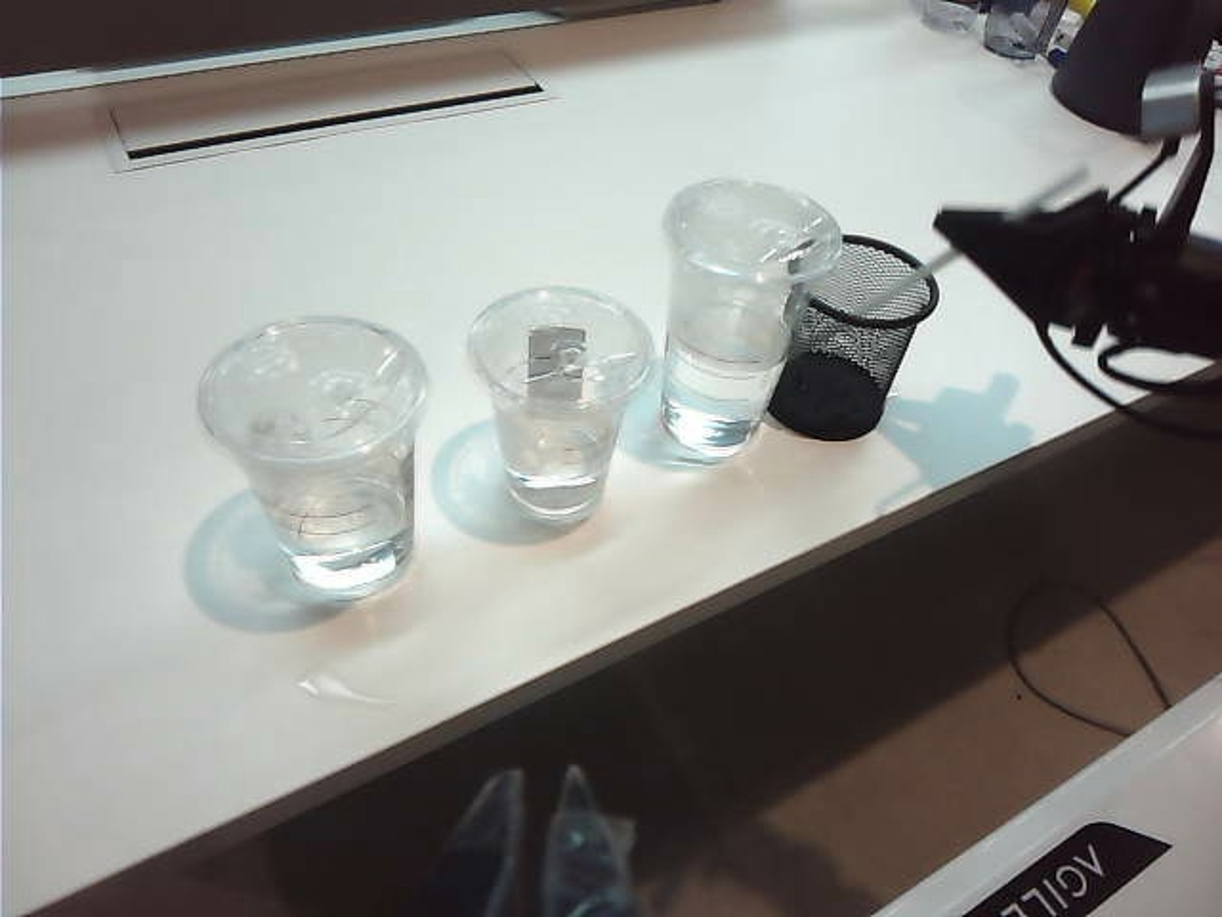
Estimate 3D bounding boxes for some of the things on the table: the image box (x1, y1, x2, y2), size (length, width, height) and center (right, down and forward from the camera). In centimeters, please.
- clear plastic cup: [199, 317, 426, 598], [8.6, 7.8, 13.0], [-13.6, 1.0, 43.2] cm
- clear plastic cup: [468, 287, 653, 523], [8.7, 8.3, 11.0], [-3.0, -2.3, 48.7] cm

